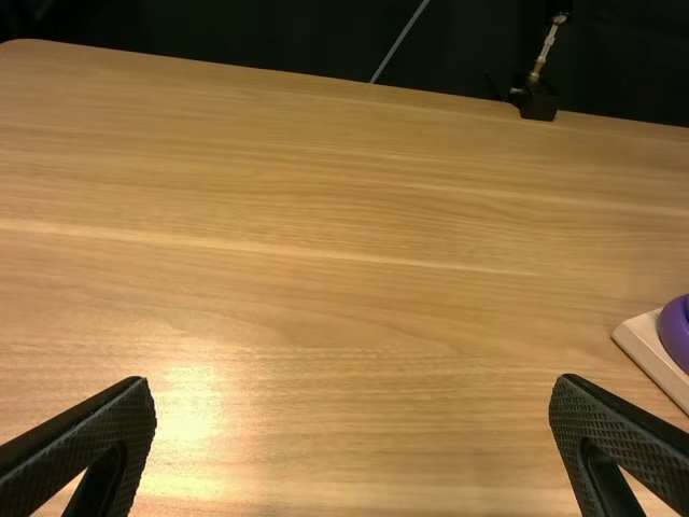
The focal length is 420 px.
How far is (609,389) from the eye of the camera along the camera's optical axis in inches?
10.10

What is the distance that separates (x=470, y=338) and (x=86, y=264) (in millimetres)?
256

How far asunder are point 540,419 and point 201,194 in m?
0.291

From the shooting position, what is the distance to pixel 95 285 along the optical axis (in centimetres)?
26.3

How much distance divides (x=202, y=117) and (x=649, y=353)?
0.439 m

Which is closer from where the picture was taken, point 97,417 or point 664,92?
point 97,417

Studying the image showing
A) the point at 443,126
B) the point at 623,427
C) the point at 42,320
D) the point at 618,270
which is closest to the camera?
the point at 623,427

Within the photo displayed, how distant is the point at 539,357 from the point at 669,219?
0.888 feet

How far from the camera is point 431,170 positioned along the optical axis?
1.393ft

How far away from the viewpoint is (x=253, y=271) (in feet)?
0.951

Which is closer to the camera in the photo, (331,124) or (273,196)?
(273,196)

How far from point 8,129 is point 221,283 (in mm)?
280

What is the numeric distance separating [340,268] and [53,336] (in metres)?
0.178

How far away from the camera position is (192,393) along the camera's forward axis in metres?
0.220

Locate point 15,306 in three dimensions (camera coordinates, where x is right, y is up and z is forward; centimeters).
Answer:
(-19.5, -2.9, 24.4)

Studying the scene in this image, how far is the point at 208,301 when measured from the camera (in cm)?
26.6

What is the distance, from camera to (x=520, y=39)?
58.8 cm

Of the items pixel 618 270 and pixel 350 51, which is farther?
pixel 350 51

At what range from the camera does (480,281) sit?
313mm

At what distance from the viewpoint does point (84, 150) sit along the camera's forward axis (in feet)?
1.214

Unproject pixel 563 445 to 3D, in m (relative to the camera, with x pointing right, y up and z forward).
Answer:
(0.040, -0.035, 0.078)

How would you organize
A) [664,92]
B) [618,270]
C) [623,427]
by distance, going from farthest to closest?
1. [664,92]
2. [618,270]
3. [623,427]

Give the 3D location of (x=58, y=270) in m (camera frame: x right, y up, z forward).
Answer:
(-0.186, -0.009, 0.267)
